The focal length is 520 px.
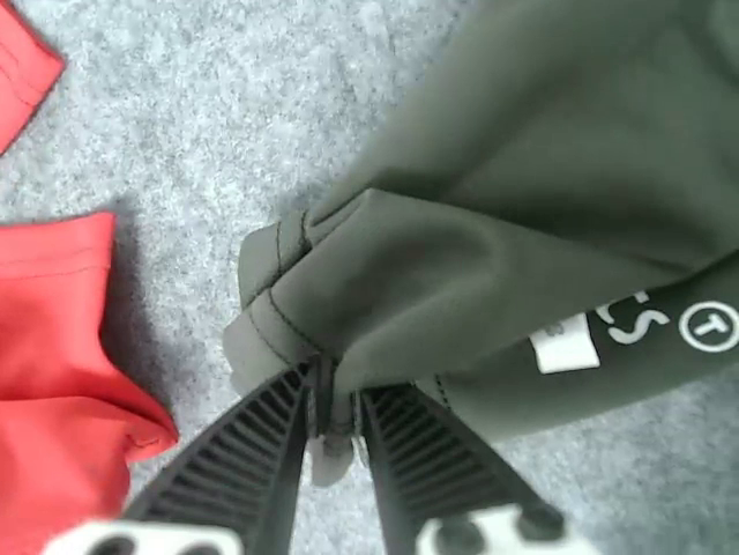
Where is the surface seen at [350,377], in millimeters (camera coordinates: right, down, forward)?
(-4, 24, 127)

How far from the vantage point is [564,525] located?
0.075 m

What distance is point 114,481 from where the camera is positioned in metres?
0.138

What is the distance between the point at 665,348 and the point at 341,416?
8.2 cm

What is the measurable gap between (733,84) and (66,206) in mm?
195

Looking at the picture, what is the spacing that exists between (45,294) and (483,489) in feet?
0.506

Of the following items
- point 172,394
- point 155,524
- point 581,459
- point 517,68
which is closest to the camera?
point 155,524

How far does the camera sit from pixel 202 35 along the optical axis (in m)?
0.157

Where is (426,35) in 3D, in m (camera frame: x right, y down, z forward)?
(0.016, -0.067, 0.144)

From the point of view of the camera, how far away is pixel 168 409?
0.178 meters

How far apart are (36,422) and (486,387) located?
0.124m

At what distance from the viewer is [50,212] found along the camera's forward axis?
17.5cm

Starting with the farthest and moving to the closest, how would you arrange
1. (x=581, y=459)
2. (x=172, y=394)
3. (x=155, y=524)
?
(x=172, y=394)
(x=581, y=459)
(x=155, y=524)

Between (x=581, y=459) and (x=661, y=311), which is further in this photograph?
(x=581, y=459)

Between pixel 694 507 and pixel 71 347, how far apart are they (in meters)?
0.191

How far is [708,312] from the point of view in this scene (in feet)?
0.414

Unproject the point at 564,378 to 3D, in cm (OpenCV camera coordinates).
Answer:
(5.1, 2.6, 13.5)

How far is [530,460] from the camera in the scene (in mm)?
155

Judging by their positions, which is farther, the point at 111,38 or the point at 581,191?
the point at 111,38

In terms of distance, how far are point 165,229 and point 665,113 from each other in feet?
0.476

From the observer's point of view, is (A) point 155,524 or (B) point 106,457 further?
(B) point 106,457

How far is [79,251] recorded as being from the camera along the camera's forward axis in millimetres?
164

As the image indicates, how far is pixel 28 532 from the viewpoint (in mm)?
125
